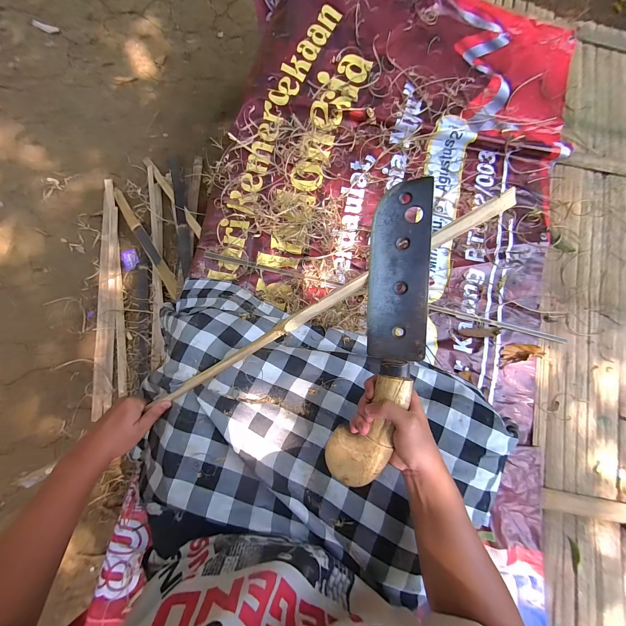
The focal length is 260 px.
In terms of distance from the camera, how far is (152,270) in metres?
1.033

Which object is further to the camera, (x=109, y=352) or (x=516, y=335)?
(x=109, y=352)

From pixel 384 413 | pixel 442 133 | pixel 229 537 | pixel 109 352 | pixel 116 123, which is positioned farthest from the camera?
pixel 116 123

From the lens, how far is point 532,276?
668mm

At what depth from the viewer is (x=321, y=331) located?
1.617 ft

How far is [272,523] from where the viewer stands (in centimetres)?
36.4

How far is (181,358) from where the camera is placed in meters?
0.399

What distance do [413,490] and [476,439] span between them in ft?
0.440

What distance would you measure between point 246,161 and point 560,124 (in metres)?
0.873

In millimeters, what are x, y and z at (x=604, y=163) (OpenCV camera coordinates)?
(807, -412, 732)

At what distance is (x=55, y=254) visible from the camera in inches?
42.07

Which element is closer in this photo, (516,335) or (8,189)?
(516,335)

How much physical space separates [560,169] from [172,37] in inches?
64.11

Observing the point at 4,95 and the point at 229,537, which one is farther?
the point at 4,95

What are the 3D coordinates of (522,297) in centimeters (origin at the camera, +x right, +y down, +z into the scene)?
(52.6, -4.0, 66.4)

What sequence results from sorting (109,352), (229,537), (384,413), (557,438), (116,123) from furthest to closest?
(116,123) → (109,352) → (557,438) → (229,537) → (384,413)

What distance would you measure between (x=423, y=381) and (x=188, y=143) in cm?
129.4

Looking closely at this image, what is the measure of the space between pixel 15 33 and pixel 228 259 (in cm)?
154.2

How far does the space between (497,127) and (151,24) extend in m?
1.531

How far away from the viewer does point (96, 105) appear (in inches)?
44.04

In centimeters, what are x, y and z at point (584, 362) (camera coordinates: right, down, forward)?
(65.5, 12.0, 63.8)

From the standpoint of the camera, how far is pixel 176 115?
45.06 inches

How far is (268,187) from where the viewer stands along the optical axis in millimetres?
666
